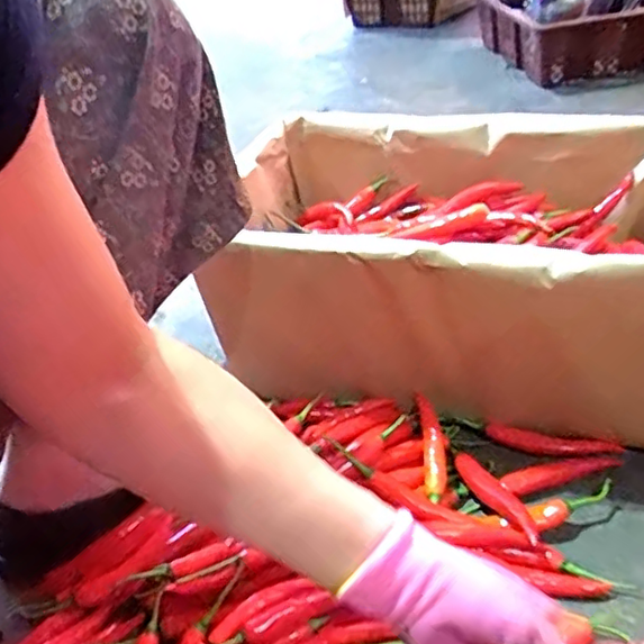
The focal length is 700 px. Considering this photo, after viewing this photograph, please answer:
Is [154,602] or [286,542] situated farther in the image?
[154,602]

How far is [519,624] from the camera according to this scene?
372 mm

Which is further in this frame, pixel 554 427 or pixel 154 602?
pixel 554 427

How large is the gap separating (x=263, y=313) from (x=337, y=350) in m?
0.08

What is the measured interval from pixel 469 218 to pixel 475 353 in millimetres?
162

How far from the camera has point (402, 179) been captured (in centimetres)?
85.9

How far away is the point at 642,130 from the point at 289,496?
0.58 m

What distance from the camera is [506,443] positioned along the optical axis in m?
0.67

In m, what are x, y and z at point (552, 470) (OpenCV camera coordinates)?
(0.212, 0.136, 0.627)

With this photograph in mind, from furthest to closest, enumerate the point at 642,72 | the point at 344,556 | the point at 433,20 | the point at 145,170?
the point at 433,20 > the point at 642,72 > the point at 145,170 > the point at 344,556

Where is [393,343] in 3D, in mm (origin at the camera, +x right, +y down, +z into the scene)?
(69, 21, 668)

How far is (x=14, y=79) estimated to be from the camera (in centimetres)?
23.2

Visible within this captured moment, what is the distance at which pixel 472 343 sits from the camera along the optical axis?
635mm

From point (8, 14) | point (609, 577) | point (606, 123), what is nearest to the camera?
point (8, 14)

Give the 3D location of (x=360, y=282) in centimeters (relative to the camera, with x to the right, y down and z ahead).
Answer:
(3.4, -3.3, 61.3)

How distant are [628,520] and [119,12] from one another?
53.2 cm

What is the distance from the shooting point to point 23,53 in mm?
229

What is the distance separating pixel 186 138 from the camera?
1.506 feet

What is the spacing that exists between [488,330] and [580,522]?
0.18 m

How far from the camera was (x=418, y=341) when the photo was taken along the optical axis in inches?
25.87

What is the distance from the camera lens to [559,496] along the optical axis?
59.5 cm

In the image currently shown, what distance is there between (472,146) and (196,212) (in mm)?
411

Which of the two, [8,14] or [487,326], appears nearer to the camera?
[8,14]
